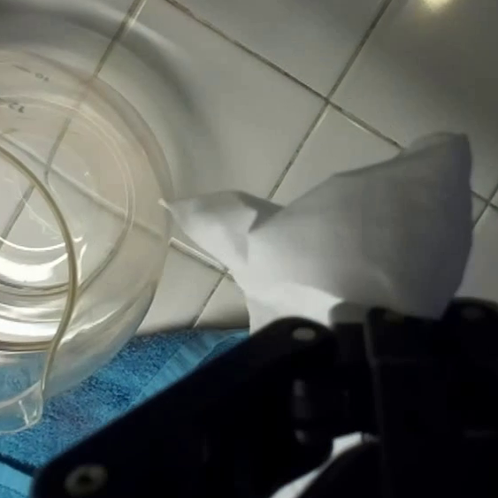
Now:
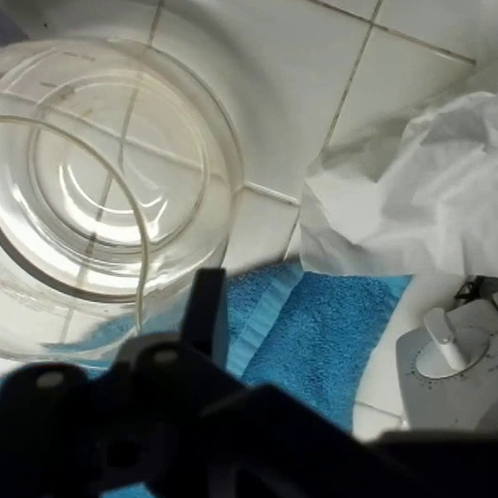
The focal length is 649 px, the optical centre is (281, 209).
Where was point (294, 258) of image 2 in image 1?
[207, 326]
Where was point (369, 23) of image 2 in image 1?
[325, 100]
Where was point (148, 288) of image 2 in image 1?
[38, 338]
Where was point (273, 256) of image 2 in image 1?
[184, 321]
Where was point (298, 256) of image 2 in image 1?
[212, 325]
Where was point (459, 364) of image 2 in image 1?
hidden
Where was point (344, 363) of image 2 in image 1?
hidden
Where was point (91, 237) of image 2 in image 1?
out of view
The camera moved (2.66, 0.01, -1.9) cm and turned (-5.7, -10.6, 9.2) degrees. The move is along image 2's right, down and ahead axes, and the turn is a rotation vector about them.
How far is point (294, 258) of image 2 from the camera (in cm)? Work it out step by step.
In image 1: (207, 326)
Lens distortion: small
With the camera's turn undone = (207, 326) rotated by (5.7, 10.6, -9.2) degrees = (341, 261)
Parallax in x = 341 − 294 = 47 px
Pixels from centre = 341 − 281 = 60 px
Depth = (focal length × move right − pixels from centre × move ahead) ÷ parallax = (649 × 2.66 − 60 × (-1.9)) ÷ 47 = (1726.34 − (-114)) ÷ 47 = 1840.34 ÷ 47 = 39.2 cm
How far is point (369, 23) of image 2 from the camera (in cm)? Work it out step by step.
In image 1: (325, 100)
Lens distortion: small
With the camera's turn undone = (325, 100) rotated by (5.7, 10.6, -9.2) degrees = (426, 12)
Parallax in x = 426 − 369 = 57 px
Pixels from centre = 426 − 281 = 145 px
Depth = (focal length × move right − pixels from centre × move ahead) ÷ parallax = (649 × 2.66 − 145 × (-1.9)) ÷ 57 = (1726.34 − (-275.5)) ÷ 57 = 2001.84 ÷ 57 = 35.1 cm
